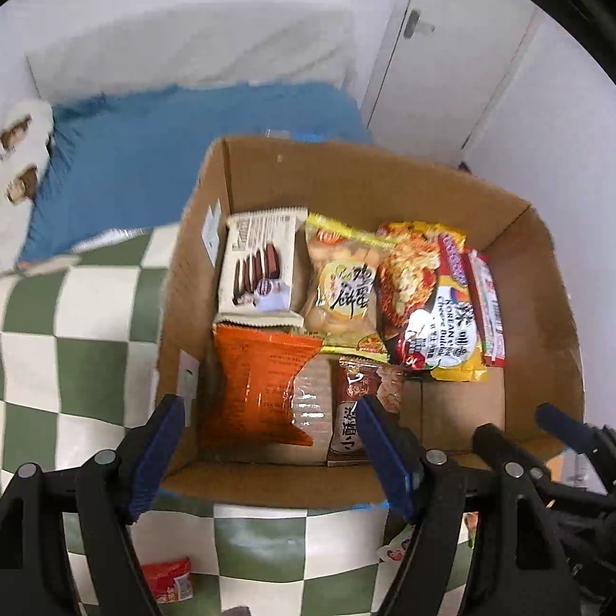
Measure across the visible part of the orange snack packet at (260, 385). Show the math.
True size ~ 8.2 cm
Edge pixels: (256, 442), (265, 330)
Size in pixels = sqrt((265 - 256)**2 + (442 - 330)**2) = 112 px
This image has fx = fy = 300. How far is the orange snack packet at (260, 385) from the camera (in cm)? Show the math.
Distance = focal length * true size / size in pixels = 300 * 8.2 / 112 = 22.0 cm
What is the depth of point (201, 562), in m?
0.18
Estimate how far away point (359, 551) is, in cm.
19.0
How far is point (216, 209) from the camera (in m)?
0.22
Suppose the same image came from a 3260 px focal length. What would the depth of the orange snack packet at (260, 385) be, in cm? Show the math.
Distance = focal length * true size / size in pixels = 3260 * 8.2 / 112 = 238.7 cm
